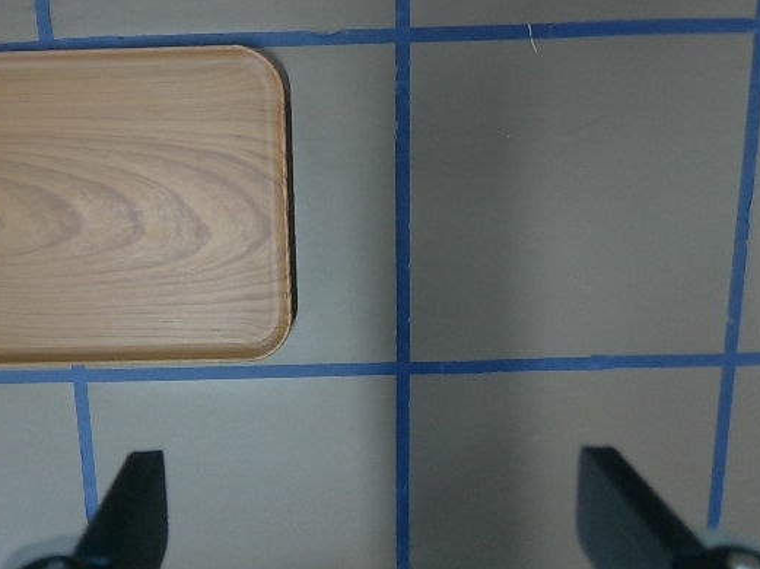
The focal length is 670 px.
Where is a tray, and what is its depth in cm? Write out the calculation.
Pixel: (59, 206)
Opposite edges: (64, 51), (71, 360)
Apparent size = sqrt((71 - 64)^2 + (360 - 51)^2) = 309 px
Real size ≈ 22.5 cm
Depth = focal length * real size / apparent size = 670 * 22.5 / 309 = 48.8 cm
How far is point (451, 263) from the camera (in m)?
0.488
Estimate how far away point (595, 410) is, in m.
0.508
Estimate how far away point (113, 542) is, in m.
0.112
